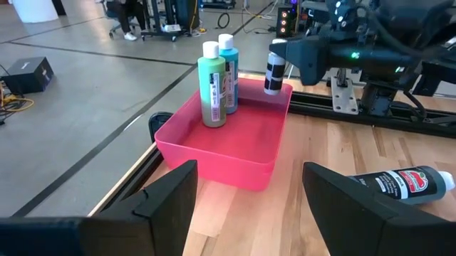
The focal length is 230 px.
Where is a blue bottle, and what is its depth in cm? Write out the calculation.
Location: (229, 52)
Edges: (227, 34), (234, 111)
Apparent span = √((234 - 227)² + (111 - 34)²) = 77 px
Real span ≈ 16.0 cm
Depth = focal length × real span / apparent span = 230 × 16.0 / 77 = 47.8 cm
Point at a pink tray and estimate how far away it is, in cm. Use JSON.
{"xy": [233, 149], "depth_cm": 42.2}
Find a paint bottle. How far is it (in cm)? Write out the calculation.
Location: (211, 62)
Edges: (210, 41), (212, 126)
Apparent span = √((212 - 210)² + (126 - 41)²) = 85 px
Real span ≈ 16.1 cm
Depth = focal length × real span / apparent span = 230 × 16.1 / 85 = 43.6 cm
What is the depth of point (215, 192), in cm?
34.4
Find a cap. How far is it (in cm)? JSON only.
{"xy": [211, 45], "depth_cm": 39.2}
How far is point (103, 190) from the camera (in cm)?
138.8
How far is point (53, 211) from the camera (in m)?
1.27
